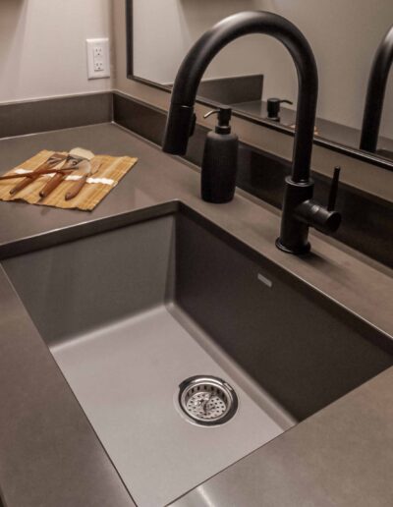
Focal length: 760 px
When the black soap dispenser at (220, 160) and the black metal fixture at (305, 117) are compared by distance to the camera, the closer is the black metal fixture.
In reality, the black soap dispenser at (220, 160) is 0.07 m wide.
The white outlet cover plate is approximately 0.06 m in width.
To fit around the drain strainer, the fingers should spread 0.11 m.
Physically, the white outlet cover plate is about 0.11 m in length.
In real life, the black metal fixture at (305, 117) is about 0.40 m long.
